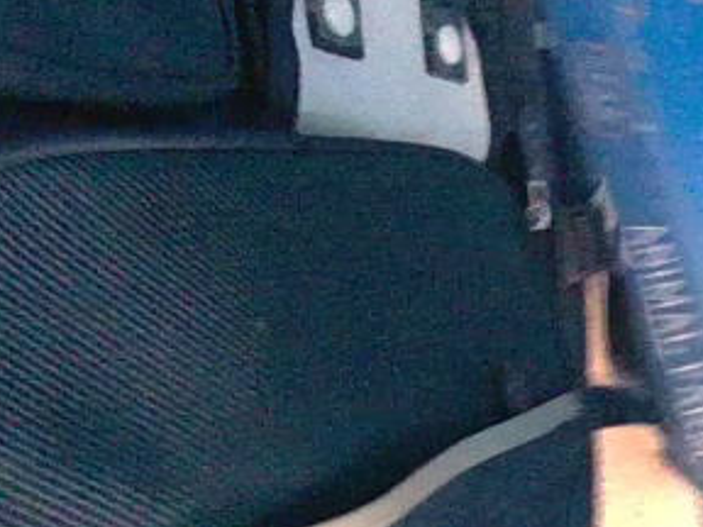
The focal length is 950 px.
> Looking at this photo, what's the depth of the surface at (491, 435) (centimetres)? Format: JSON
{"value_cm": 29.5}
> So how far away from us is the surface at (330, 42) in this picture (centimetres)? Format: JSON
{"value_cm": 29.5}
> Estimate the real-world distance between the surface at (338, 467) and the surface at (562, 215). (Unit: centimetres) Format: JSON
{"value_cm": 16.5}
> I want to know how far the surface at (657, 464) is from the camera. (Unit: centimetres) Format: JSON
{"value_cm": 48.6}
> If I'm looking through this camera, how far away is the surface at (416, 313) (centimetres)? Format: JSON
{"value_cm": 27.9}
